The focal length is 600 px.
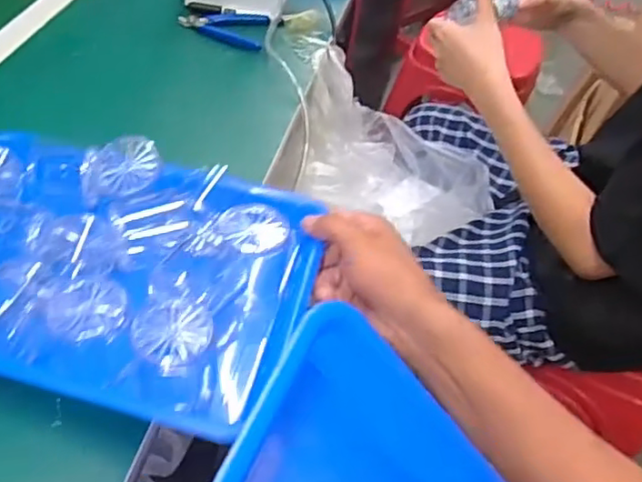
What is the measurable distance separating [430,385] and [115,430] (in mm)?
223

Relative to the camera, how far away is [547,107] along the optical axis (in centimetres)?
238.5

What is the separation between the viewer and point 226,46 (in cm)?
77.9

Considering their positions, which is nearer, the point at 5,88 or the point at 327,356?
the point at 327,356

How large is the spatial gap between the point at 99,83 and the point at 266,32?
0.781 ft

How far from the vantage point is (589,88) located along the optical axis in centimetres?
149.2

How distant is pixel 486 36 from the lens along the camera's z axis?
0.748 metres

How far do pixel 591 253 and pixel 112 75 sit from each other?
0.553 meters

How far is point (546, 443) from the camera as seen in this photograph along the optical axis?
42.1 centimetres

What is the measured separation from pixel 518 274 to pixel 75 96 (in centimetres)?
58.2

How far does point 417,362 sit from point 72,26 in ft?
1.913

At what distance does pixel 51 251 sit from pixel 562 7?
2.338 feet

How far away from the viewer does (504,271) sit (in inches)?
32.72

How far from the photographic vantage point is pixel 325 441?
28.1 centimetres

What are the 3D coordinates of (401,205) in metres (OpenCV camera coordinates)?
(0.108, -0.051, 0.960)

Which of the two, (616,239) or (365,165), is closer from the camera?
(616,239)

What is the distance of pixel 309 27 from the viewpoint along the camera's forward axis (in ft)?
2.749

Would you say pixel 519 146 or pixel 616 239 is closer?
pixel 616 239

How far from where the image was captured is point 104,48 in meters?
0.703

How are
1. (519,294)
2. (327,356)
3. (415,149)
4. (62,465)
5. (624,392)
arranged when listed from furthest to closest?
(415,149)
(624,392)
(519,294)
(62,465)
(327,356)

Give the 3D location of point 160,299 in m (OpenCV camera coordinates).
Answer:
(-0.107, 0.039, 0.386)

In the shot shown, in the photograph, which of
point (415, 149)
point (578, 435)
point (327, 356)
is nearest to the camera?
point (327, 356)

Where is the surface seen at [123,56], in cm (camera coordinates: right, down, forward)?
(-24.1, -22.3, 70.9)
